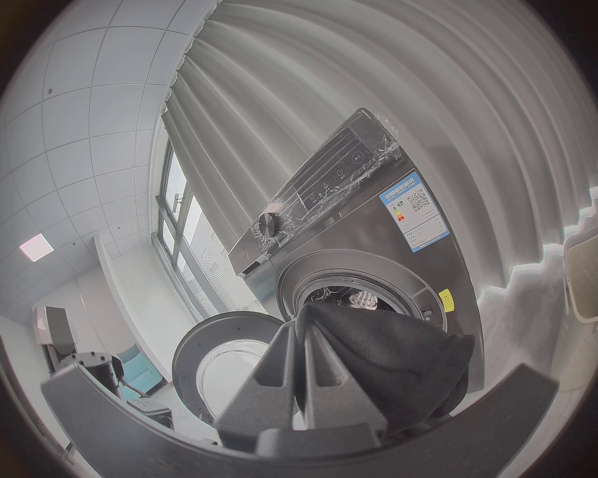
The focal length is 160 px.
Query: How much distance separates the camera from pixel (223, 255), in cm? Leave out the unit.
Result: 194.1
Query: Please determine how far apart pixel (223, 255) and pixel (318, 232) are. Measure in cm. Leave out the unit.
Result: 192.8
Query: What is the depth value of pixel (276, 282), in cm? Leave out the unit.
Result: 45.3
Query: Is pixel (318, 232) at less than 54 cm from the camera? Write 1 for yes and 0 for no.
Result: 1
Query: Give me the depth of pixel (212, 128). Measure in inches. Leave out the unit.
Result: 36.2
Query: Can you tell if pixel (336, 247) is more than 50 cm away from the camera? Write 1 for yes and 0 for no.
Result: 0
